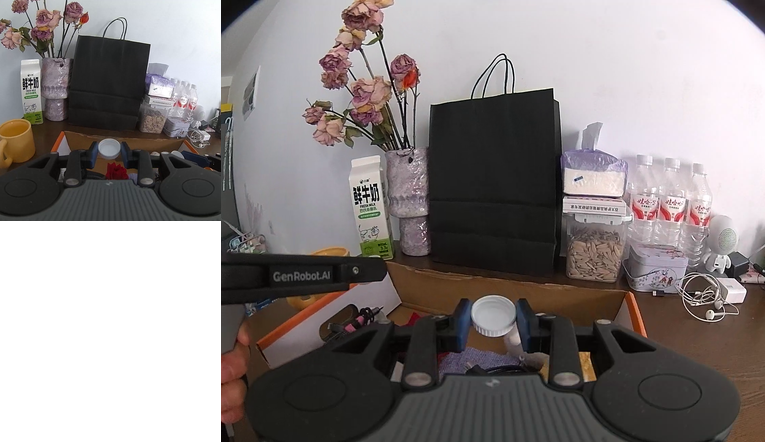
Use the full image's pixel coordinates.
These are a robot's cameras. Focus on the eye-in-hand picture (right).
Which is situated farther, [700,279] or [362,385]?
[700,279]

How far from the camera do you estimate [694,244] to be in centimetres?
38.5

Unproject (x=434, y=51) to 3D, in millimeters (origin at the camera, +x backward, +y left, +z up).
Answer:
(-481, 150, 486)

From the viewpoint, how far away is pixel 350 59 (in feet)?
1.84

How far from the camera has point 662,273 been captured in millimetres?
349

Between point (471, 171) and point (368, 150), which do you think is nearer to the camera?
point (471, 171)

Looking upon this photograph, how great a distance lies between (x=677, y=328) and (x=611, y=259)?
163mm

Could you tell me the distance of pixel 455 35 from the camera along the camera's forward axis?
1.483ft

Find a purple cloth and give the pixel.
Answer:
(473, 359)

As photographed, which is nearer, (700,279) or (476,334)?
(476,334)

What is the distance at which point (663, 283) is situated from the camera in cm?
35.3

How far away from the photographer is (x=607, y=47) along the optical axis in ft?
1.18

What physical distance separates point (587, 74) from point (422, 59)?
40.3 cm

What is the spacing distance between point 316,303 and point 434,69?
56.9 centimetres

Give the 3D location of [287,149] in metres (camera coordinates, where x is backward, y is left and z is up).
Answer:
(-0.824, 0.967, 0.451)

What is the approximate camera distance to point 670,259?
0.34m

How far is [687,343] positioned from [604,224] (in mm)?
227

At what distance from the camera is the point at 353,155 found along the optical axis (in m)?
0.67
